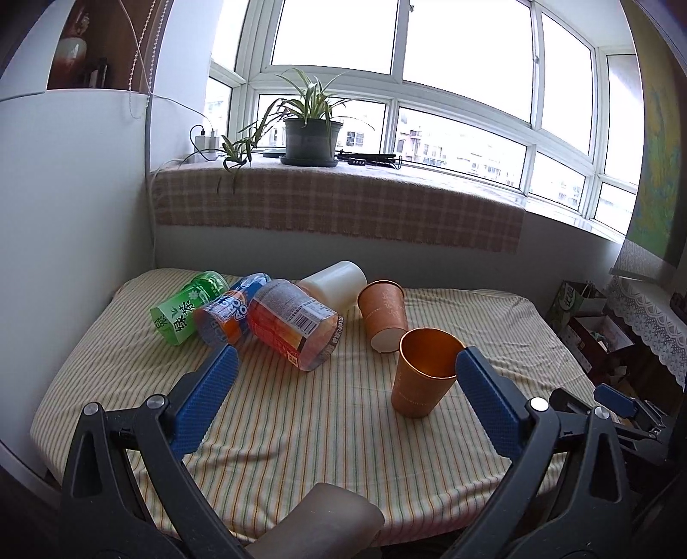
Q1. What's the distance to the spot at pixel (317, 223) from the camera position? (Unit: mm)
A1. It's about 543 mm away.

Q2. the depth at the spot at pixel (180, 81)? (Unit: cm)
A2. It's 45.6 cm away.

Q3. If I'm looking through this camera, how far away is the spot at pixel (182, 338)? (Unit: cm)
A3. It's 28.1 cm away.

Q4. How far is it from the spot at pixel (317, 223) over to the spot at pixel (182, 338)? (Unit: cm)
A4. ~35.2 cm

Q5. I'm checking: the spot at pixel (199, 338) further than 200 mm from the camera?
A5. yep

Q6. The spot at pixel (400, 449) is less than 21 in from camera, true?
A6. yep

